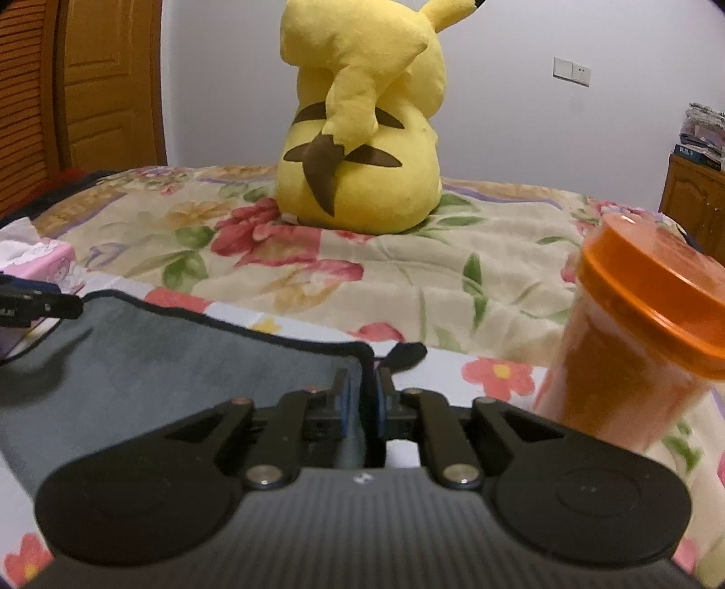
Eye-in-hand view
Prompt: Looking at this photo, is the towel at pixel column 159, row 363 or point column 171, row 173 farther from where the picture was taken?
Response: point column 171, row 173

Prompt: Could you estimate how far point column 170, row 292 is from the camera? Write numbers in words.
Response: two hundred eighty-three millimetres

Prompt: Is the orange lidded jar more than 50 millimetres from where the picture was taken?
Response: yep

